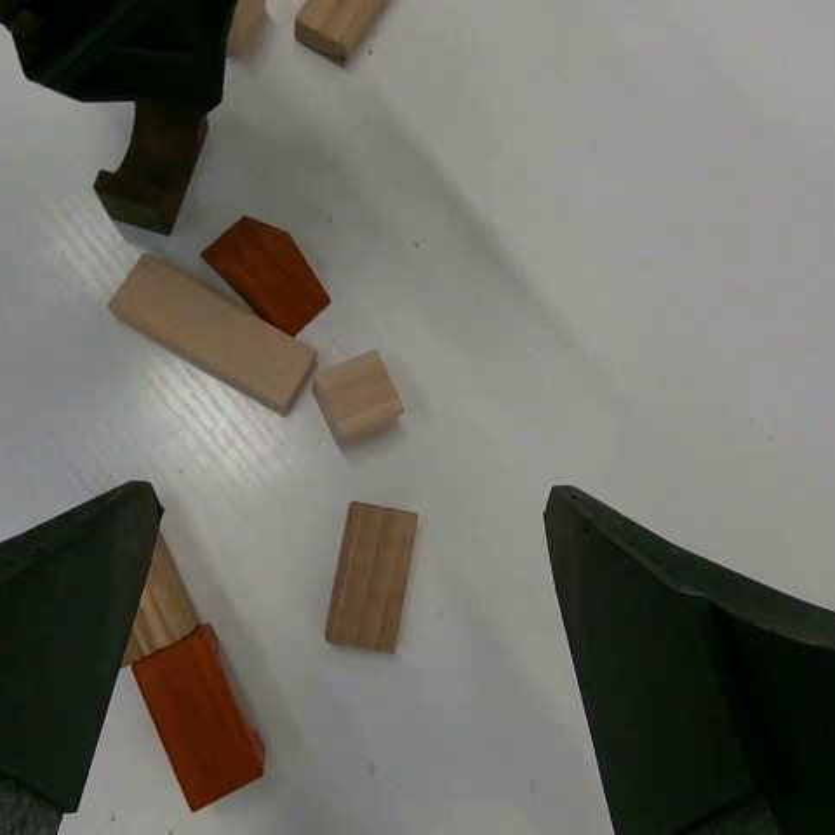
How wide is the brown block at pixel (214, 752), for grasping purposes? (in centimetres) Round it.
3 cm
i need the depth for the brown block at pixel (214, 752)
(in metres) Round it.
0.26 m
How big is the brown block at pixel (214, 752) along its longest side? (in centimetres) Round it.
6 cm
